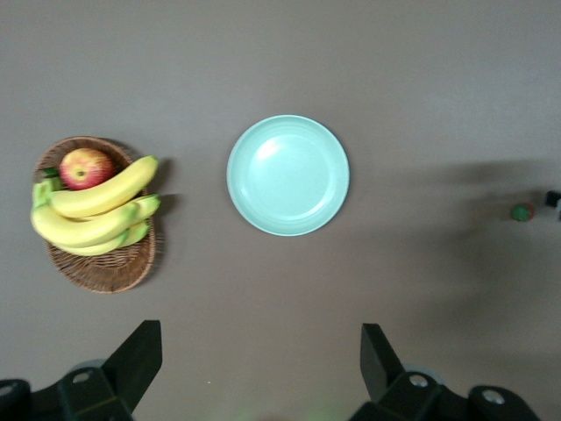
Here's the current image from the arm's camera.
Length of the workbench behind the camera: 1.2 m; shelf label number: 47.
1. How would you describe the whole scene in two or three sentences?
A woven basket holding bananas and a red and yellow apple sits on the left of a plain grey surface, with an empty pale turquoise plate near the middle. Two black gripper parts reach in from the bottom edge, and a small green and reddish object sits beside something black at the right edge.
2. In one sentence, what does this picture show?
It shows a view down onto a grey surface with a basket of fruit, an empty turquoise plate and black gripper parts at the bottom edge.
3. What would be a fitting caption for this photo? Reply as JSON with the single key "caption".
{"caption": "A basket of bananas and an apple beside an empty turquoise plate"}
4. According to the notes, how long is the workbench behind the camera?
The workbench behind the camera is 1.2 m long.
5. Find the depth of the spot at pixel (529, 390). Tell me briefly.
63.2 centimeters.
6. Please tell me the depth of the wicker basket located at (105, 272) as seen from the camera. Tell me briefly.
Somewhere near 62.9 centimeters.
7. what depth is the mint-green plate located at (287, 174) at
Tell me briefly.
The depth is 57.6 centimeters.
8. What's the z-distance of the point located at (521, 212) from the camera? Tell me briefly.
It's about 56.4 centimeters away.
